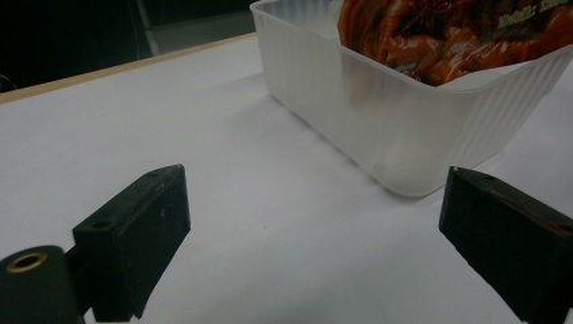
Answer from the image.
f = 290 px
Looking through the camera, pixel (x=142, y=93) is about 35 cm away.
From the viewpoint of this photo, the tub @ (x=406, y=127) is 18 cm away.
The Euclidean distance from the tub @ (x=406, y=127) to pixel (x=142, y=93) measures 31 cm.
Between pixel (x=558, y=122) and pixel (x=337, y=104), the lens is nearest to pixel (x=337, y=104).
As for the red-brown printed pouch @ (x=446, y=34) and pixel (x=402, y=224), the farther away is pixel (x=402, y=224).
